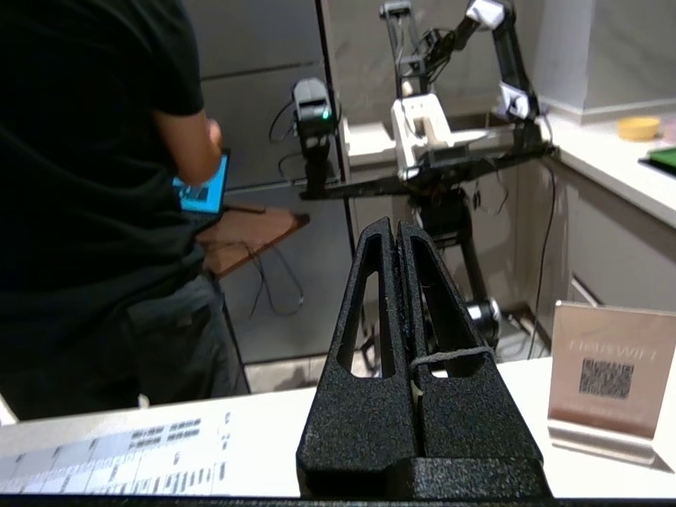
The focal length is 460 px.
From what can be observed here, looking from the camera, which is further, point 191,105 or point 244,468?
point 191,105

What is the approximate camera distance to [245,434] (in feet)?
1.759

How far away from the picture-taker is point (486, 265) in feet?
6.065

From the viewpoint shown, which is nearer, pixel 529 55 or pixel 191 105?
pixel 191 105

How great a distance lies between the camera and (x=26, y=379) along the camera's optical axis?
692 millimetres

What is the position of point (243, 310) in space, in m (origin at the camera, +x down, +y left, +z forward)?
(0.232, 0.384, 1.903)

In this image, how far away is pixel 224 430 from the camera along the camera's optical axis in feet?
1.797

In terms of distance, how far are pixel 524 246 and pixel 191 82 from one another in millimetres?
1434

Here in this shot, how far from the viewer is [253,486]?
18.61 inches

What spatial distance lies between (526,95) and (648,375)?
109.9 centimetres

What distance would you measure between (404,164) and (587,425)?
102.2 cm

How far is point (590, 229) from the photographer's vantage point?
125.7 centimetres

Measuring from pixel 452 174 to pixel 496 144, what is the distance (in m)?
0.344

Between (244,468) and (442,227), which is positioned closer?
(244,468)

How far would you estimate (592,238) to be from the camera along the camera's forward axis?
1255 mm

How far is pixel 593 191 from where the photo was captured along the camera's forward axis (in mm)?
1215

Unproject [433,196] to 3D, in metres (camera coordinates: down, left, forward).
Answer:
(-0.164, -0.275, 1.304)

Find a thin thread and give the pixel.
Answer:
(449,355)
